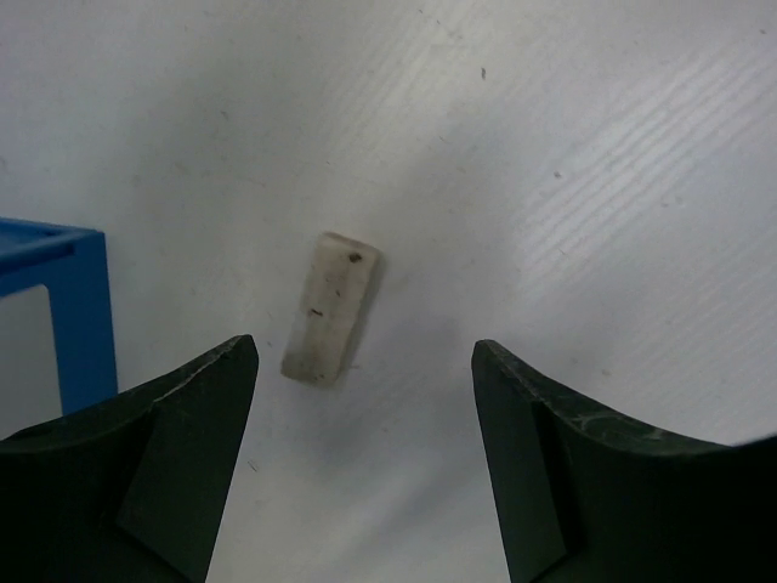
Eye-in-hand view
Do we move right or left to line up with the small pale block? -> Left
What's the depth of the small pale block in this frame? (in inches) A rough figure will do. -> 6in
